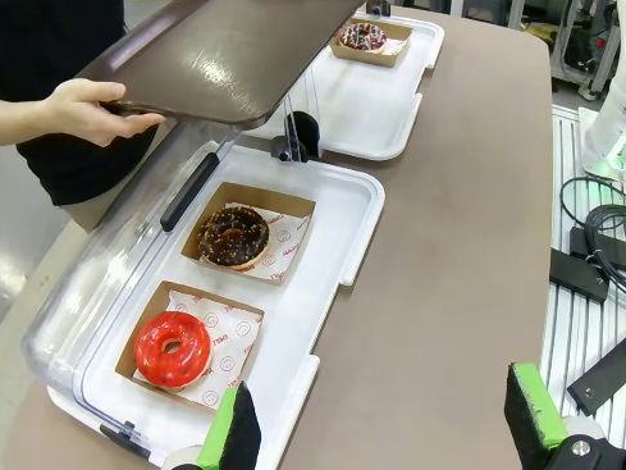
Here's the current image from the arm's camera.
> Judging by depth only, is the point at 361,337 nearer to the viewer than the point at 552,28? Return a boolean.
true
> Depth of the point at 446,301 from the viewer? Roughly is fine. Spell it out.
five hundred fifty-seven millimetres
> Distance of the point at 572,379 from camera < 1000 millimetres? Return a boolean.
true
> Can you measure the point at 585,24 to the point at 446,301? Roughly is fine. Spell it out.
two thousand six hundred fifteen millimetres
> what is distance of the point at 104,419 to the camera
Roughly is fine. Spell it out.
four hundred thirty-six millimetres
